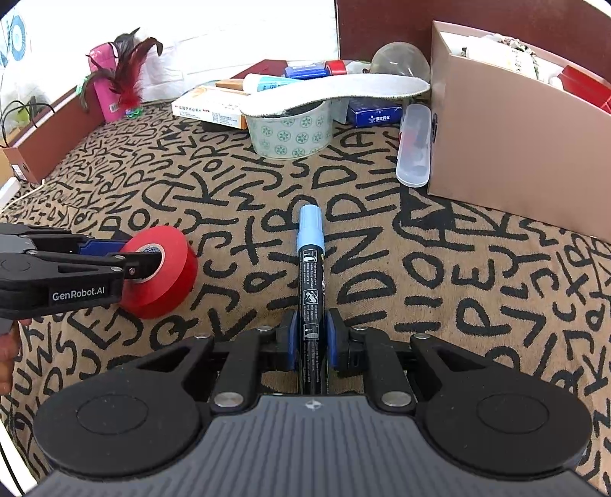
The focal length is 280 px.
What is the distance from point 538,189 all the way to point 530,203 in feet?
0.053

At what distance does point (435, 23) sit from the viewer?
0.866ft

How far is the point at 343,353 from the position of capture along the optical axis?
3.45 inches

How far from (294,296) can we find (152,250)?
0.110m

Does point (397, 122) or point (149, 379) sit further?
point (397, 122)

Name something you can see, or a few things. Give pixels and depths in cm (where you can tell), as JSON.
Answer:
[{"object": "brown cardboard box", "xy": [515, 126], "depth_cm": 14.4}, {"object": "roll", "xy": [172, 275], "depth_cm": 17.2}, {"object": "light blue cap", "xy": [311, 227], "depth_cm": 18.3}, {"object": "clear pen case", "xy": [414, 149]}]

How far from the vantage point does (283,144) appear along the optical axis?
260 millimetres

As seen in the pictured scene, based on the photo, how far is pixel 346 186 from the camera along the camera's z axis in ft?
0.777

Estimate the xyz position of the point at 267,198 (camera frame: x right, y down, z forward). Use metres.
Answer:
(-0.039, -0.041, 0.236)

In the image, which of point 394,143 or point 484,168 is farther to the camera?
point 394,143

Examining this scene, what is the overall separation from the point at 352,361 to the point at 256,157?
0.798 ft

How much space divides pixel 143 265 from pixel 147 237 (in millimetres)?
37

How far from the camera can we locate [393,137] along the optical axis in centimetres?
27.6

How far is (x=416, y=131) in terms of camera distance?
244 mm

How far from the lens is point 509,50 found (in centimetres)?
17.0

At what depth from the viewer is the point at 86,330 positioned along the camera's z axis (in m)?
0.162

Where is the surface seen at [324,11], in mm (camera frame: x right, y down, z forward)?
(16, -360, 325)

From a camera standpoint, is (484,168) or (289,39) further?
(289,39)
